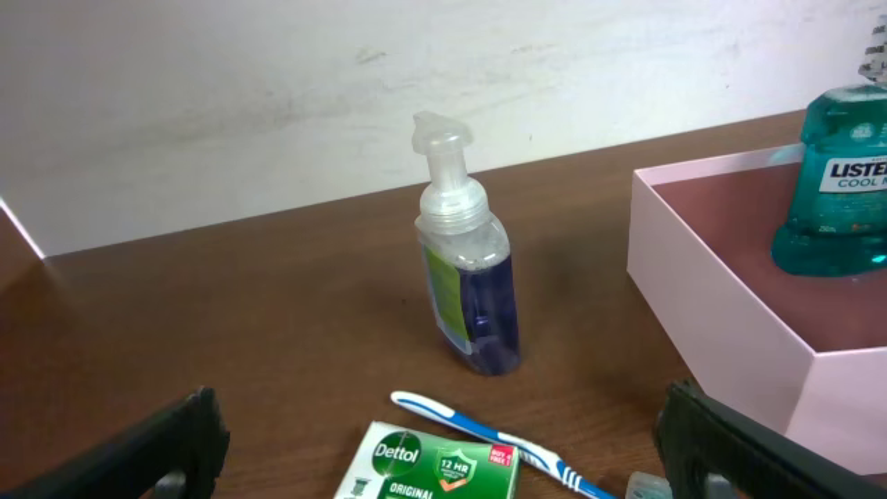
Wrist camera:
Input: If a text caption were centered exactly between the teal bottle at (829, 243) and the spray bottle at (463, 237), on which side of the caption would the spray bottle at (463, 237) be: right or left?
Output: Left
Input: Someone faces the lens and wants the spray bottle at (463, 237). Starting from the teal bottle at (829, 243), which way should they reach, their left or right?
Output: Right
